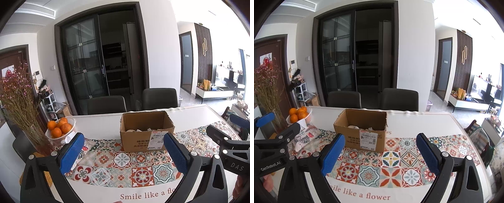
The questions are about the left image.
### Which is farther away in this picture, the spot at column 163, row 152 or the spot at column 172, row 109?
spot at column 172, row 109

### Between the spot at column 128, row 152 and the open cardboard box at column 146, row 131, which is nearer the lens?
open cardboard box at column 146, row 131

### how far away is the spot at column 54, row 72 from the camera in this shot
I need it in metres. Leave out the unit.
1.426

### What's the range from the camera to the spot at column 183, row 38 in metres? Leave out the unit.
2.464

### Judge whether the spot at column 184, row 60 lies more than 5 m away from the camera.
No.

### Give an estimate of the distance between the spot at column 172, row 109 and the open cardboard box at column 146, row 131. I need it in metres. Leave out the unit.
0.499

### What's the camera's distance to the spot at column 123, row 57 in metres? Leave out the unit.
3.179

